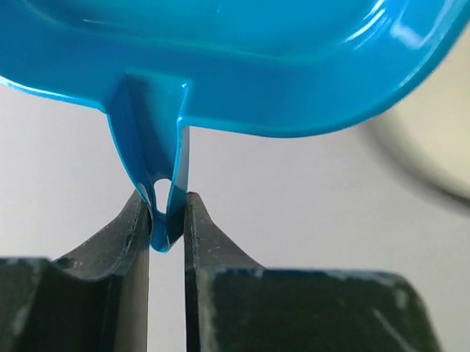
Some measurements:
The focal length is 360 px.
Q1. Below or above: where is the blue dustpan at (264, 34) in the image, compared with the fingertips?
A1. above

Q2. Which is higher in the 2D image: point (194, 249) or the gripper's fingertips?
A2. the gripper's fingertips

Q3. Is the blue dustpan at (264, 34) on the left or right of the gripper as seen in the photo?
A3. right

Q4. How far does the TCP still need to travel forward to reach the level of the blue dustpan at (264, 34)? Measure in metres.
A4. 0.011

